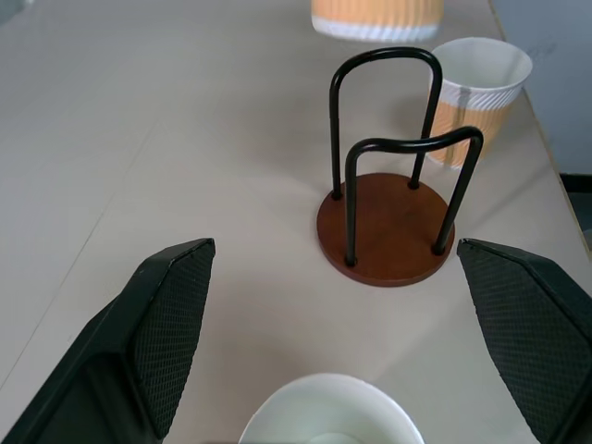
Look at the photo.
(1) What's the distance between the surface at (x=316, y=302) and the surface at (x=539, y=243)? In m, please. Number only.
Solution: 0.170
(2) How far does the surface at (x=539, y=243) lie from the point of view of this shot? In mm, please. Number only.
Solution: 266
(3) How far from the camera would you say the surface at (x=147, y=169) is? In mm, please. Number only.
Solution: 357
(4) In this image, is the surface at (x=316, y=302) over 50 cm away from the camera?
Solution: no
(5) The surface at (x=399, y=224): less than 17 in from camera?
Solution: yes
